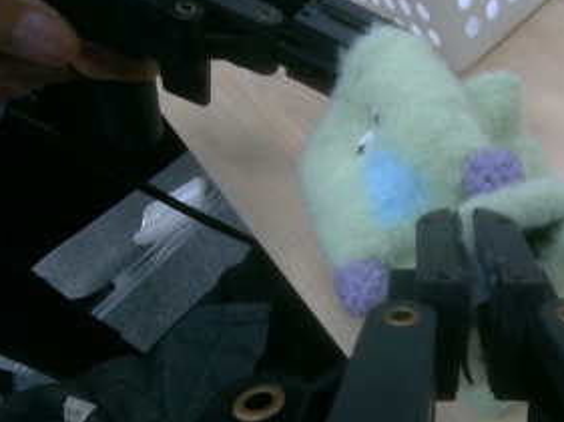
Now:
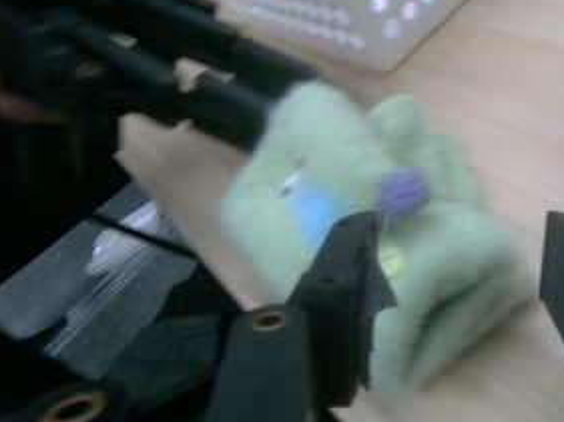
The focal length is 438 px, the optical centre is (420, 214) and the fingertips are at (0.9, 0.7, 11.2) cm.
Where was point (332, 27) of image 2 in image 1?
[411, 21]
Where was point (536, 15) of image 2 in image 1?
out of view
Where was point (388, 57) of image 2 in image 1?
[465, 56]
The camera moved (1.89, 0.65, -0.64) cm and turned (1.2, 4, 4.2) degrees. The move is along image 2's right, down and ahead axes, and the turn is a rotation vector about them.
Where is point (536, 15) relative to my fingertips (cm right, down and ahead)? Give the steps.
In image 1: out of view, so can't triangulate
Estimated depth ≈ 23.2 cm
Right of the camera ≈ 6.2 cm
Down from the camera ≈ -10.7 cm
Offset = (right, down, depth) − fingertips = (6.2, -10.7, 23.2) − (0.9, 0.7, 11.2) = (5.3, -11.4, 12.0) cm
Is that point where the fingertips would close? no
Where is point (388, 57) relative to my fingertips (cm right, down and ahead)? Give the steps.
In image 1: (465, 56)
Lens distortion: small
Without the rotation = (465, 56) rotated by (-1.2, -4, -4.2) degrees = (423, 65)
Parallax in x = 423 − 388 = 35 px
Pixels from centre = 423 − 420 = 3 px
Depth = (focal length × move right − pixels from centre × move ahead) / parallax = (438 × 1.89 − 3 × (-0.64)) / 35 = (827.82 − (-1.92)) / 35 = 829.74 / 35 = 23.7 cm
Right of the camera = (x − centre x) × depth / focal length = (388 − 420) × 23.7 / 438 = -1.7 cm
Down from the camera = (y − centre y) × depth / focal length = (57 − 214) × 23.7 / 438 = -8.5 cm
Offset = (right, down, depth) − fingertips = (-1.7, -8.5, 23.7) − (0.9, 0.7, 11.2) = (-2.6, -9.2, 12.5) cm
Is that point where the fingertips would close? no
